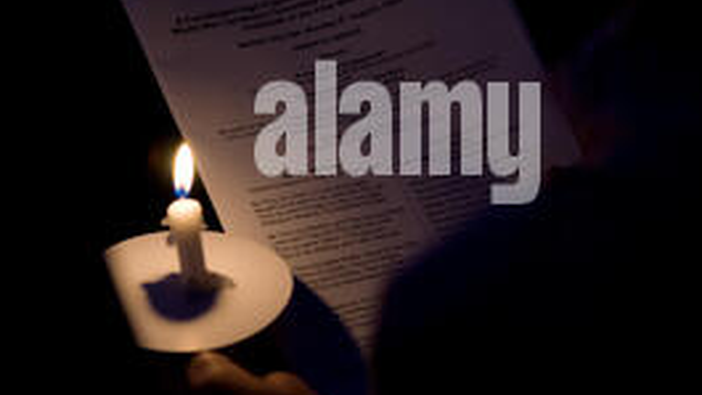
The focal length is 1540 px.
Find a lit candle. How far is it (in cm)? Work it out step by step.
Location: (186, 224)
Endpoints: (181, 147), (194, 287)
Size in the image = √((194 − 181)² + (287 − 147)²) = 141 px
Actual size ≈ 7.4 cm
Distance = focal length × actual size / size in the image = 1540 × 7.4 / 141 = 80.8 cm
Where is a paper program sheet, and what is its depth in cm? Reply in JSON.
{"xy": [372, 35], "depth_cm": 95.0}
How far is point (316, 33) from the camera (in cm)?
94.7
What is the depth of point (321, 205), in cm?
90.1
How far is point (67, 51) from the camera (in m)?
1.076
